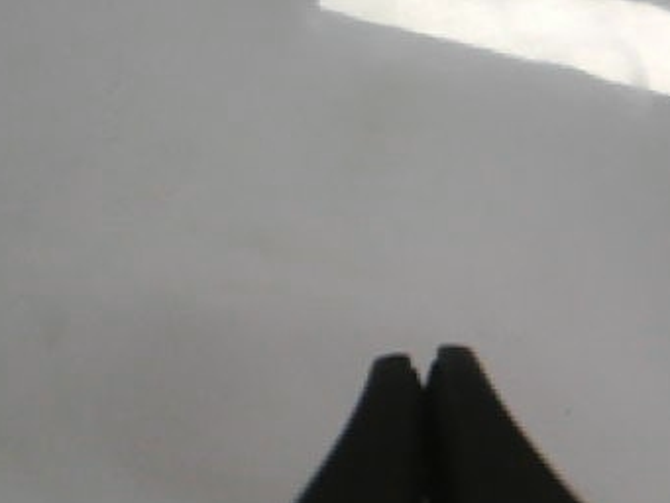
What is the distance between the camera and the spot @ <83, 144>? 21.1 cm
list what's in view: A dark two-fingered gripper, a plain grey surface and a bright white patch at the top right.
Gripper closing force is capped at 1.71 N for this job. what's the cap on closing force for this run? The closing force is capped at 1.71 N.
Pixel <557, 482> and pixel <272, 456>: which of them is farther from the lens? pixel <272, 456>
Report the depth value at pixel <164, 191>. 20.8 cm
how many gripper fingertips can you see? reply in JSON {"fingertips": 2}
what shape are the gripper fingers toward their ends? They taper toward narrow, blunt tips.
What's the distance from my viewpoint to pixel <32, 181>? 21.0 cm
